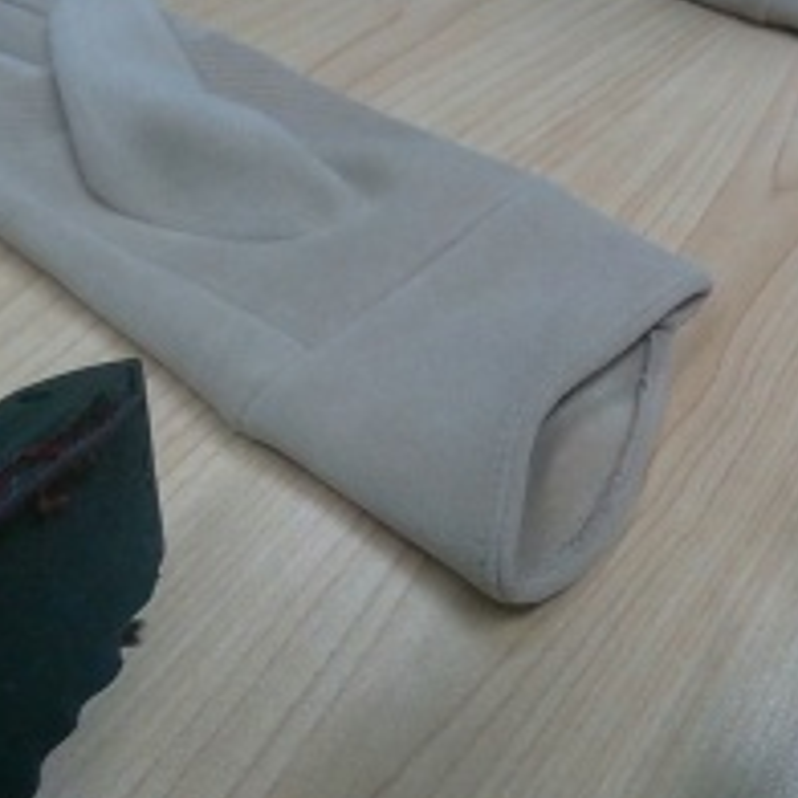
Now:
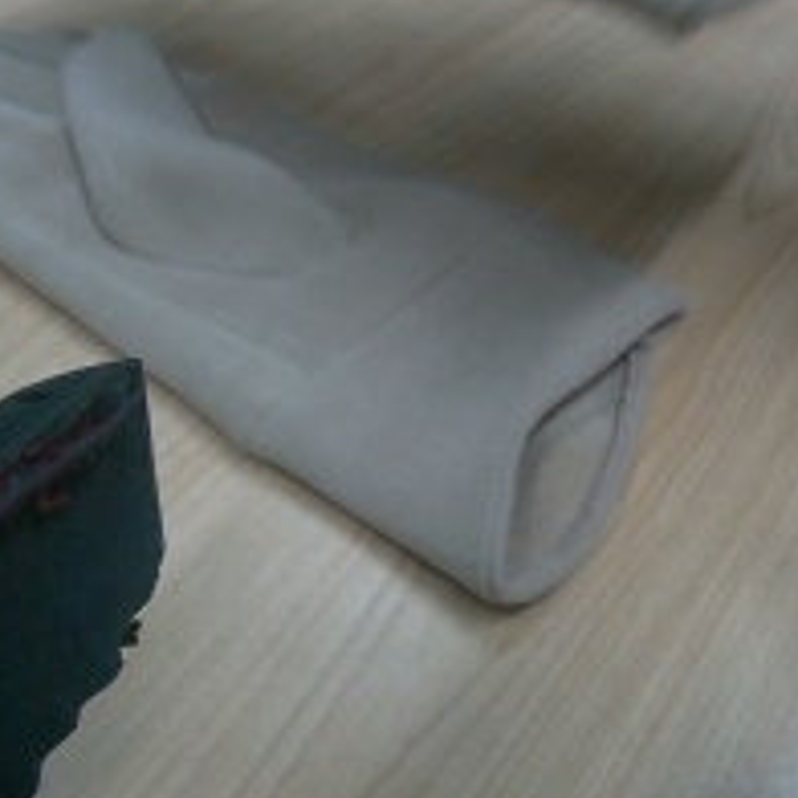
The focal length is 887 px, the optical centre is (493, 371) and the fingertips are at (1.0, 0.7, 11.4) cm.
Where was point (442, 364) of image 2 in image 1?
[450, 340]
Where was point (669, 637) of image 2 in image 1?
[690, 641]
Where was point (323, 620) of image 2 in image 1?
[318, 616]
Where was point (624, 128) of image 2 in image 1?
[644, 92]
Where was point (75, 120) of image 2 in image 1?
[62, 69]
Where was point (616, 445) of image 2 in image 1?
[636, 432]
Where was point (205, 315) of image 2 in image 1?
[197, 282]
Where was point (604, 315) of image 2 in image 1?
[625, 291]
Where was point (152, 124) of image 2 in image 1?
[145, 75]
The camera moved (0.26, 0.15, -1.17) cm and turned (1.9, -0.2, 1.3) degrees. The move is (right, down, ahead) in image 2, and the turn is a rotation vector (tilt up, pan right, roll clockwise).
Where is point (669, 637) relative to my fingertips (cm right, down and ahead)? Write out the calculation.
Match in image 1: (690, 641)
Lens distortion: small
Without the rotation = (690, 641) rotated by (-1.9, 0.2, -1.3) degrees = (702, 669)
Shift in x = 702 - 669 = 33 px
Pixels from centre = 702 - 493 = 209 px
Depth = (focal length × move right - pixels from centre × move ahead) / shift = (887 × 0.26 - 209 × (-1.17)) / 33 = (230.62 - (-244.53)) / 33 = 475.15 / 33 = 14.4 cm
Right of the camera = (x - centre x) × depth / focal length = (669 - 493) × 14.4 / 887 = 2.9 cm
Down from the camera = (y - centre y) × depth / focal length = (637 - 371) × 14.4 / 887 = 4.3 cm
Offset = (right, down, depth) - fingertips = (2.9, 4.3, 14.4) - (1.0, 0.7, 11.4) = (1.9, 3.6, 3.0) cm
Between the fingers? no
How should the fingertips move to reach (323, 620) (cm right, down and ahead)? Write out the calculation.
Match in image 1: (318, 616)
Lens distortion: small
Without the rotation = (318, 616) rotated by (-1.9, 0.2, -1.3) degrees = (325, 652)
Shift in y = 652 - 620 = 32 px
Pixels from centre = 652 - 371 = 281 px
Depth = (focal length × move down - pixels from centre × move ahead) / shift = (887 × 0.15 - 281 × (-1.17)) / 32 = (133.05 - (-328.77)) / 32 = 461.82 / 32 = 14.4 cm
Right of the camera = (x - centre x) × depth / focal length = (323 - 493) × 14.4 / 887 = -2.8 cm
Down from the camera = (y - centre y) × depth / focal length = (620 - 371) × 14.4 / 887 = 4.0 cm
Offset = (right, down, depth) - fingertips = (-2.8, 4.0, 14.4) - (1.0, 0.7, 11.4) = (-3.8, 3.3, 3.0) cm
Between the fingers? no
